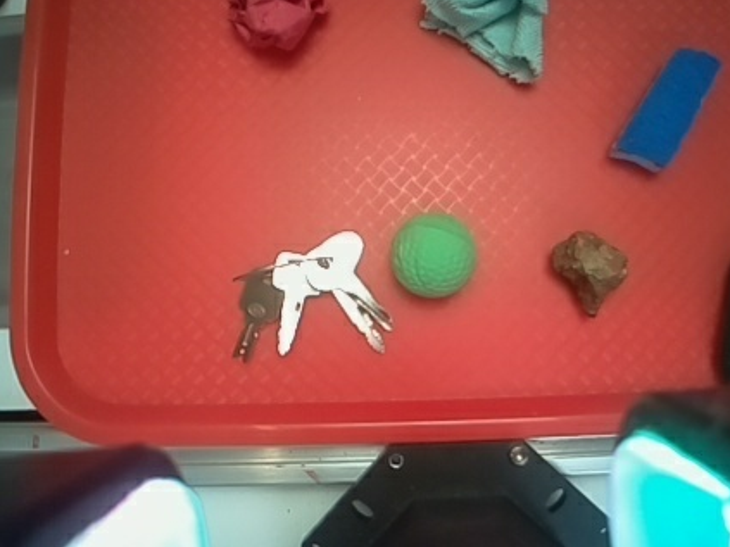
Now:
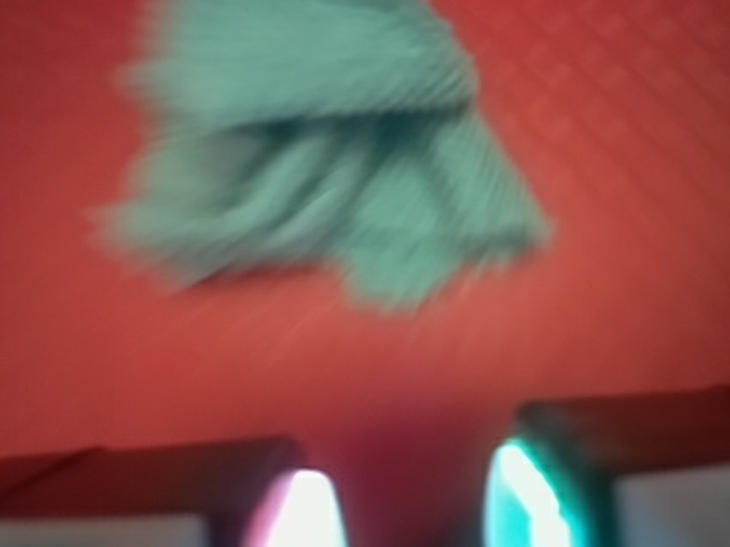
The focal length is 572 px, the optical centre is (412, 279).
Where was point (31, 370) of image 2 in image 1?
[388, 77]
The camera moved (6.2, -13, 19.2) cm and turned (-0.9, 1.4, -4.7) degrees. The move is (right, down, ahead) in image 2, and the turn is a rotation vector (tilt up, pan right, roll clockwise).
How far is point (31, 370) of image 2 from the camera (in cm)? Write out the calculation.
Same point in image 1: (388, 77)
Lens distortion: too large to triangulate
Depth ~ 10.5 cm
